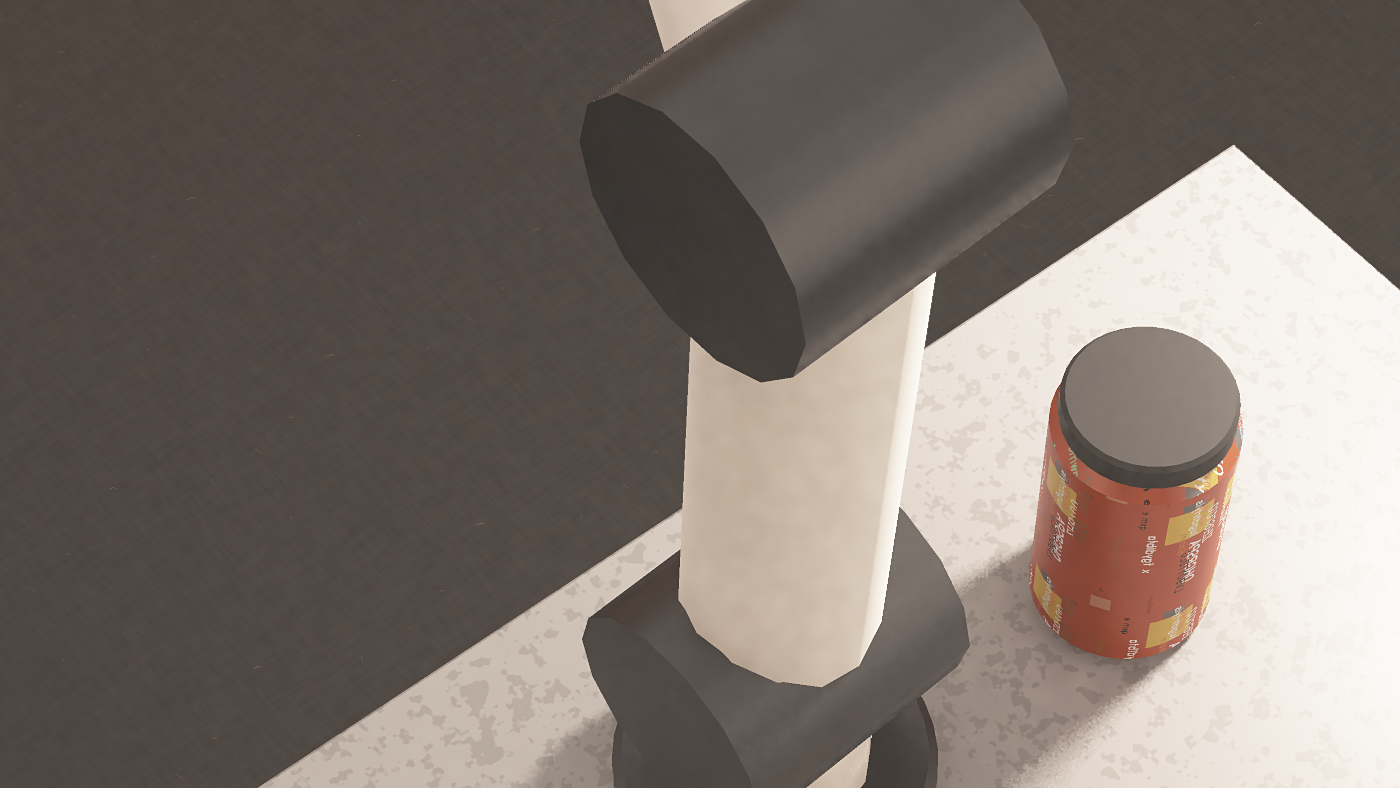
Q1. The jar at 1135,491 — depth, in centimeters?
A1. The z-distance from the camera to the jar at 1135,491 is 133 cm.

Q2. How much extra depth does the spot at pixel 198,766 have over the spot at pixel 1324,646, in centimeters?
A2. The extra depth of the spot at pixel 198,766 over the spot at pixel 1324,646 is 93 cm.

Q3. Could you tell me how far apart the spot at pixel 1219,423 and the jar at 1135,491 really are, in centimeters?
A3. The estimated distance from the jar at 1135,491 to the spot at pixel 1219,423 is 4 cm.

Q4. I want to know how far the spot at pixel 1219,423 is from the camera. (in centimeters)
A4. The camera's distance to the spot at pixel 1219,423 comes out to 133 cm.

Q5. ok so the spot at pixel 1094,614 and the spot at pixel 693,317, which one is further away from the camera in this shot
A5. Between the spot at pixel 1094,614 and the spot at pixel 693,317, the more distant from the lens is the spot at pixel 1094,614.

